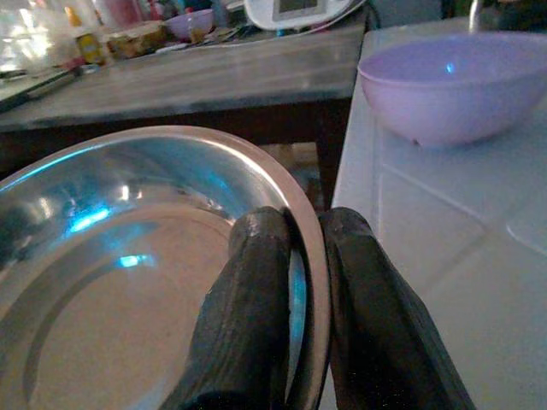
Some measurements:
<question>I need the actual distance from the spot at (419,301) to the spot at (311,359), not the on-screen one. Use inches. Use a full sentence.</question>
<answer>The actual distance between the spot at (419,301) and the spot at (311,359) is close to 0.9 inches.</answer>
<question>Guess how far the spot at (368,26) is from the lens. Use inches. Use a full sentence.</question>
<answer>The distance between the lens and the spot at (368,26) is 28.4 inches.</answer>
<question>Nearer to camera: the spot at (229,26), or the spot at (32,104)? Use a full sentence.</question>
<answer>Comparing the spot at (229,26) with the spot at (32,104), the nearer to the camera is the spot at (32,104).</answer>
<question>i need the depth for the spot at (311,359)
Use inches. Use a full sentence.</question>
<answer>The spot at (311,359) appears at a camera distance of 2.7 inches.</answer>
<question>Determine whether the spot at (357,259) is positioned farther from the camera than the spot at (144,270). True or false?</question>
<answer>false</answer>
